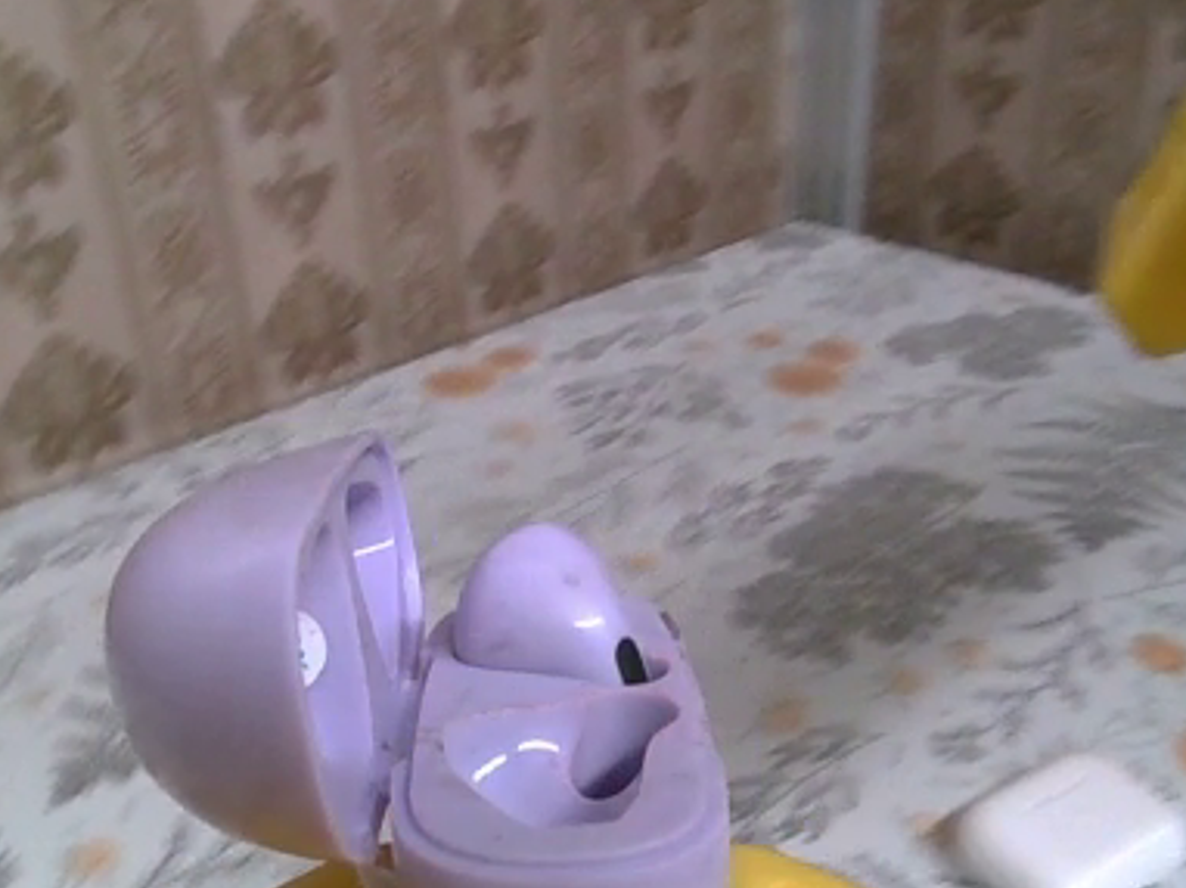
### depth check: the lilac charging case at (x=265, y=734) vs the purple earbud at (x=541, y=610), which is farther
It's the purple earbud.

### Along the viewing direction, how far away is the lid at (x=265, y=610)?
7cm, roughly.

